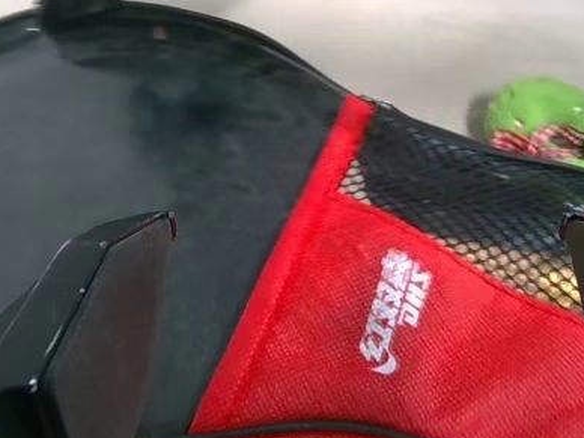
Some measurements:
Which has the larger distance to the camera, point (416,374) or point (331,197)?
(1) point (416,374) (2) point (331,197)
(2)
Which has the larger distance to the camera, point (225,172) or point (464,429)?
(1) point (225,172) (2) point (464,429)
(1)
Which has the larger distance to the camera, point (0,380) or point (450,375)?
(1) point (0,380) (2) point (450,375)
(2)
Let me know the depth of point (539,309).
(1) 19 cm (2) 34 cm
(1)
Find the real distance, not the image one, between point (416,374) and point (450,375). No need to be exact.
1 cm
